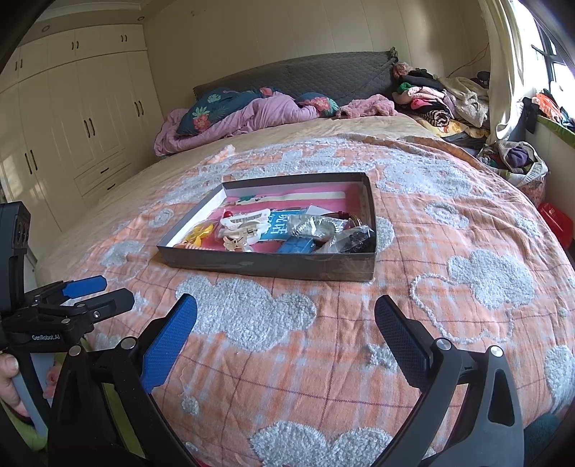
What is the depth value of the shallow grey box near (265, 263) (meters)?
0.248 m
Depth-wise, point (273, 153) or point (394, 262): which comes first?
Point (394, 262)
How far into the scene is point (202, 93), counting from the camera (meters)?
1.976 m
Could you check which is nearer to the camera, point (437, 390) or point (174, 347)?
Point (437, 390)
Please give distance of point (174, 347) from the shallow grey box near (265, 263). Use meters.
0.171 m
